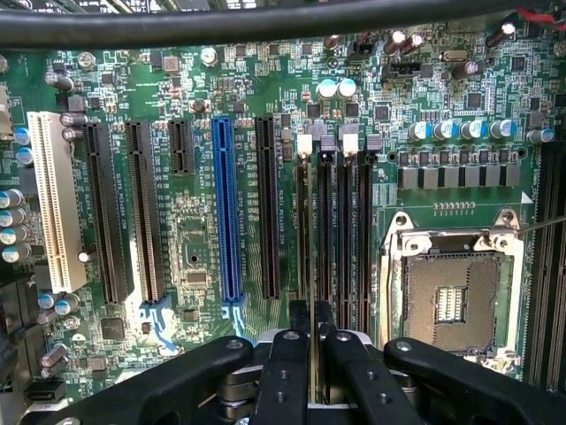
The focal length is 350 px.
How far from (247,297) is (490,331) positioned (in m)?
0.135

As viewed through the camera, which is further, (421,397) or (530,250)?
(530,250)

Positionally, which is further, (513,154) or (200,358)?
(513,154)

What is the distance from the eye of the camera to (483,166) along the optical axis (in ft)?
0.565

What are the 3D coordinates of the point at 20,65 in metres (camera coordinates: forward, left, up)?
(0.165, 0.125, 0.072)

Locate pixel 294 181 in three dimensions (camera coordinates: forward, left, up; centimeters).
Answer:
(17.6, -0.6, 1.8)

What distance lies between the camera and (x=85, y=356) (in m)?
0.190

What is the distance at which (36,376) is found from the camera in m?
0.188

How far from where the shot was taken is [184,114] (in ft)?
0.560

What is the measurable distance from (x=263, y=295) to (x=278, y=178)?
0.060 m

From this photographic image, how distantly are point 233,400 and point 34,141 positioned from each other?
0.144 metres

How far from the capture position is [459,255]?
0.595 ft

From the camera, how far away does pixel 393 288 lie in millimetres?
185

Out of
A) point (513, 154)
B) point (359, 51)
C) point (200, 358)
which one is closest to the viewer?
point (200, 358)

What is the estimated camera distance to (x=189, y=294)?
0.186 meters

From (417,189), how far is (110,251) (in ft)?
0.519

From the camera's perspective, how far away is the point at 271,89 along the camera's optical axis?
6.66 inches
